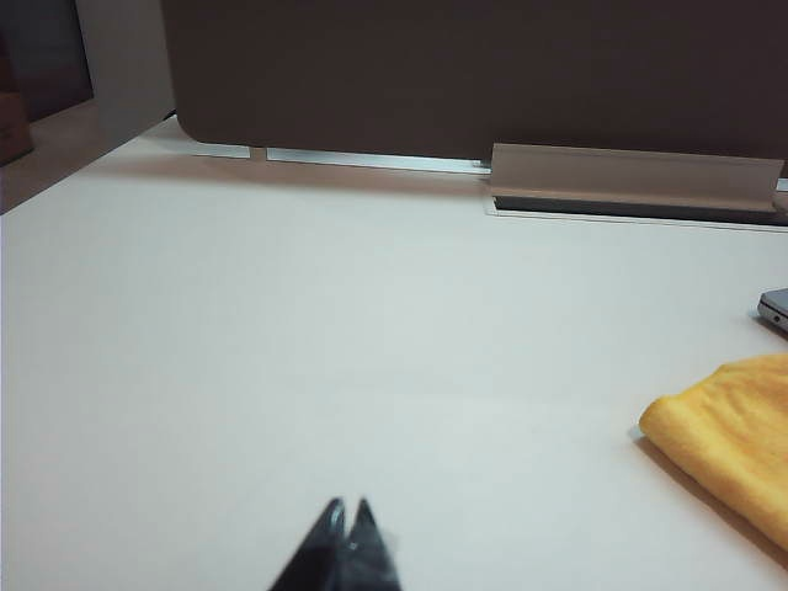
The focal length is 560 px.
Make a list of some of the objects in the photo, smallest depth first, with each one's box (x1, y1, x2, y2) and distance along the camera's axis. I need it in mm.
1. yellow cloth: [639, 355, 788, 550]; 321 mm
2. cardboard box: [0, 92, 33, 166]; 2691 mm

